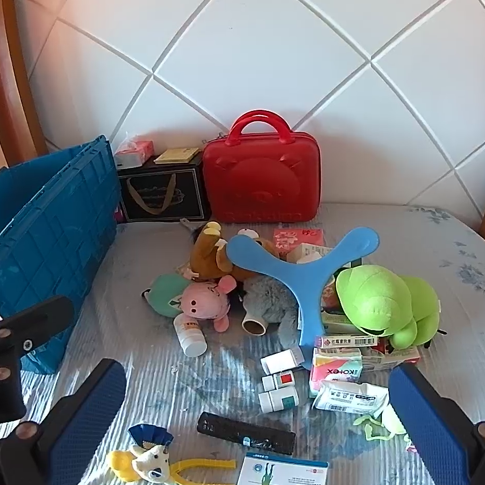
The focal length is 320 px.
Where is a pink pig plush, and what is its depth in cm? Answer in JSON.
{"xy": [204, 300], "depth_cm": 54.7}
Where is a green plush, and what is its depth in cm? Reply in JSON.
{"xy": [383, 303], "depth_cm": 42.4}
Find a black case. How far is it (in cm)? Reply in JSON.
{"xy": [150, 186], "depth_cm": 85.0}
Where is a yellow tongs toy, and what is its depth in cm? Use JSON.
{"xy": [146, 459], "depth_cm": 36.7}
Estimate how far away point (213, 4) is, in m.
0.601
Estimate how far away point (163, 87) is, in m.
0.771
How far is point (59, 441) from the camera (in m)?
0.067
